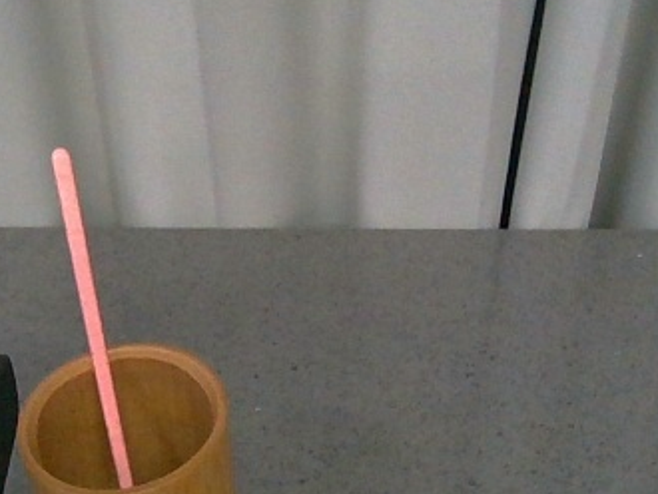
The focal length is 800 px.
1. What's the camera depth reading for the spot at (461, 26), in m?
0.567 m
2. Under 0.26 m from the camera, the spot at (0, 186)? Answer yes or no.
No
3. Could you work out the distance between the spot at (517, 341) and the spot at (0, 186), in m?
0.417 m
